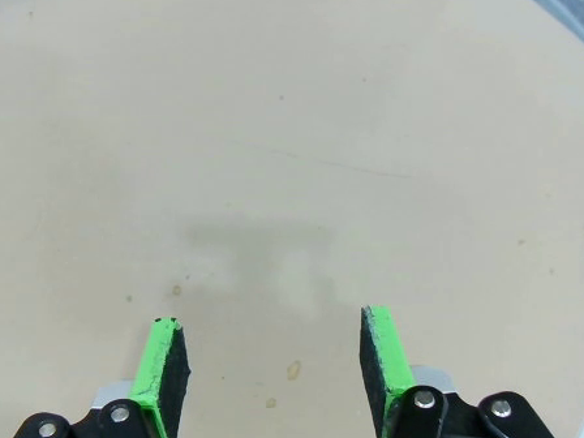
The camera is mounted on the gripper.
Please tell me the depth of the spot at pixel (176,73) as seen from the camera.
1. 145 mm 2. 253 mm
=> 2
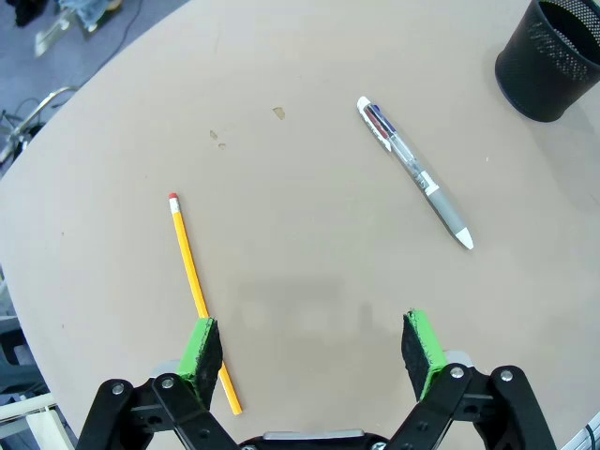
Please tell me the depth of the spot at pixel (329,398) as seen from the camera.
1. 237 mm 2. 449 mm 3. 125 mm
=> 1
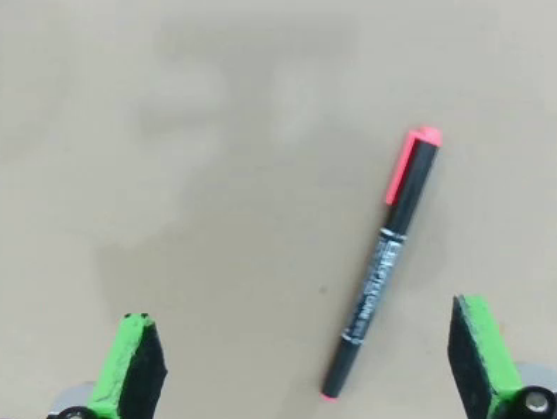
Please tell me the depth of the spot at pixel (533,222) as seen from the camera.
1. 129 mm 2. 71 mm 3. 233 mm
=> 3
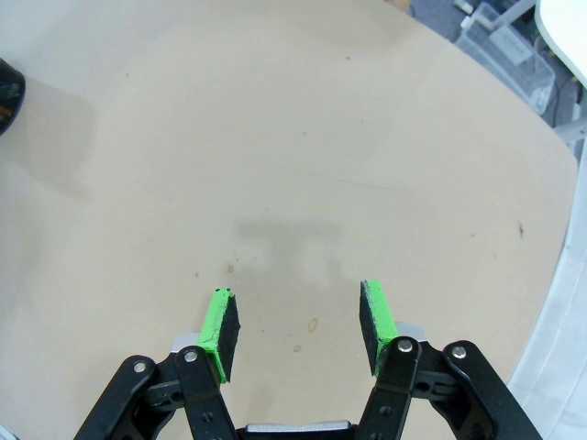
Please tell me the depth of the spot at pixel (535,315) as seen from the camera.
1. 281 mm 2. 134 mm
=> 1
